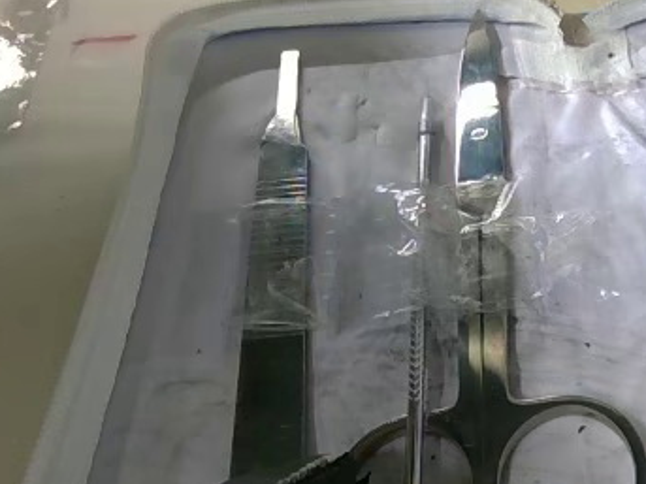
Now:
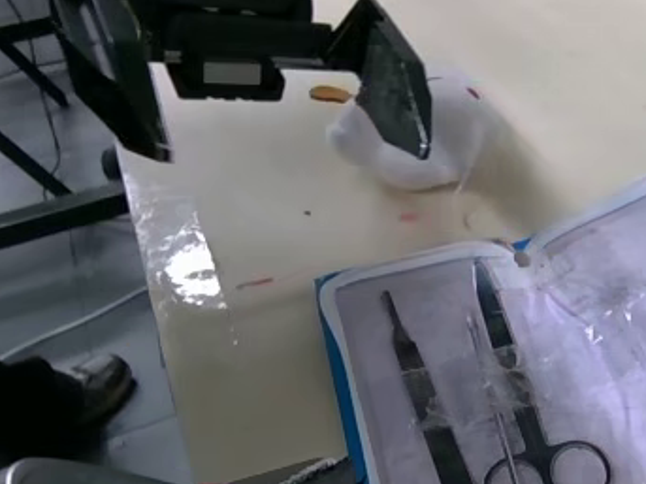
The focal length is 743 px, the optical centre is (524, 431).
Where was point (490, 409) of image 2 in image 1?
[406, 305]
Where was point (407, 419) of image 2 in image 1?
[223, 300]
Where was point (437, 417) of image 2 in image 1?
[285, 305]
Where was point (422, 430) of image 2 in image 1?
[244, 329]
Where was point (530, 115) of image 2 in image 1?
out of view
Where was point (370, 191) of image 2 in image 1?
out of view
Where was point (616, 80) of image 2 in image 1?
out of view
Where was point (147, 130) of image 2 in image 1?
out of view
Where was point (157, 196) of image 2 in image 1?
out of view
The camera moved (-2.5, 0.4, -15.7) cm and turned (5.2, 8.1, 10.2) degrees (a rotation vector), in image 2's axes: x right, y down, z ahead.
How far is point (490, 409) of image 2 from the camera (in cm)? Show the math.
Same point in image 1: (406, 305)
Lens distortion: small
With the camera's turn undone = (406, 305) rotated by (-5.2, -8.1, -10.2) degrees = (282, 403)
Shift in x = 282 − 490 = -208 px
Pixels from centre = 282 − 524 = -242 px
Depth = (focal length × move right − pixels from centre × move ahead) / shift = (743 × (-2.5) − (-242) × (-15.7)) / (-208) = (-1857.5 − 3799.4) / (-208) = -5656.9 / (-208) = 27.2 cm
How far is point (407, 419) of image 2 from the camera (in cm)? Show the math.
Same point in image 1: (223, 300)
Lens distortion: small
With the camera's turn undone = (223, 300) rotated by (-5.2, -8.1, -10.2) degrees = (82, 430)
Shift in x = 82 − 407 = -325 px
Pixels from centre = 82 − 524 = -442 px
Depth = (focal length × move right − pixels from centre × move ahead) / shift = (743 × (-2.5) − (-442) × (-15.7)) / (-325) = (-1857.5 − 6939.4) / (-325) = -8796.9 / (-325) = 27.1 cm
